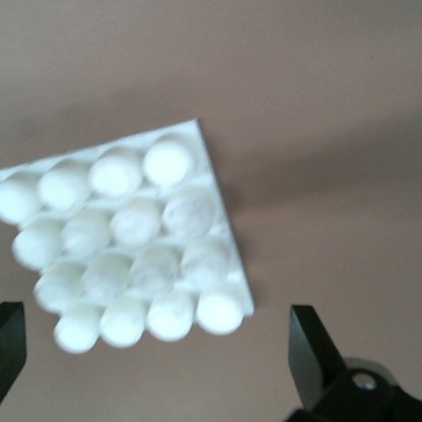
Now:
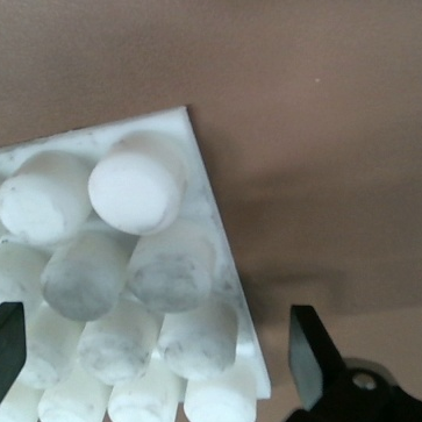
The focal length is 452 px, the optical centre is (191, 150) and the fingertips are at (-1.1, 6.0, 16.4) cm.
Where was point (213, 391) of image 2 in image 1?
[216, 297]
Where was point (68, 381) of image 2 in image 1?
[123, 296]
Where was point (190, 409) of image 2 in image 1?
[201, 312]
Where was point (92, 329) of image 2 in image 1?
[140, 255]
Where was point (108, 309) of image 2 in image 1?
[150, 241]
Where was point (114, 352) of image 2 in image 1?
[154, 270]
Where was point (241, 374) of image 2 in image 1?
[233, 289]
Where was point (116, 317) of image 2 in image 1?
[155, 250]
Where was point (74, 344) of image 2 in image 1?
[129, 267]
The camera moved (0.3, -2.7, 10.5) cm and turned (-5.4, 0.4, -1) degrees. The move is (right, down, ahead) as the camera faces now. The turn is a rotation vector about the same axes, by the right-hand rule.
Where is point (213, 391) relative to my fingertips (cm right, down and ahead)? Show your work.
Match in image 1: (216, 297)
Lens distortion: small
Corrected for the turn = (216, 297) rotated by (5.4, -0.4, 1) degrees = (210, 251)
Parallax in y = 251 - 391 = -140 px
Pixels from centre = 251 - 150 = 101 px
Depth = (focal length * move down - pixels from centre * move ahead) / parallax = (452 * (-2.7) - 101 * 10.5) / (-140) = (-1220.4 - 1060.5) / (-140) = -2280.9 / (-140) = 16.3 cm
Right of the camera = (x - centre x) * depth / focal length = (213 - 191) * 16.3 / 452 = 0.8 cm
Down from the camera = (y - centre y) * depth / focal length = (391 - 150) * 16.3 / 452 = 8.7 cm
From the fingertips = (right, down, depth) - fingertips = (0.8, 8.7, 16.3) - (-1.1, 6.0, 16.4) = (1.9, 2.7, -0.1) cm
Between the fingers? no
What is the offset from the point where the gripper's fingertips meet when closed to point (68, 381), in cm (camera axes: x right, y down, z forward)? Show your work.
Match in image 1: (123, 296)
Lens distortion: small
Corrected for the turn = (123, 296) rotated by (5.4, -0.4, 1) degrees = (119, 249)
Parallax in y = 249 - 381 = -132 px
Pixels from centre = 249 - 150 = 99 px
Depth = (focal length * move down - pixels from centre * move ahead) / parallax = (452 * (-2.7) - 99 * 10.5) / (-132) = (-1220.4 - 1039.5) / (-132) = -2259.9 / (-132) = 17.1 cm
Right of the camera: about -4.7 cm
Down from the camera: about 8.9 cm
From the fingertips = (right, down, depth) - fingertips = (-4.7, 8.9, 17.1) - (-1.1, 6.0, 16.4) = (-3.6, 2.9, 0.7) cm
Between the fingers? no
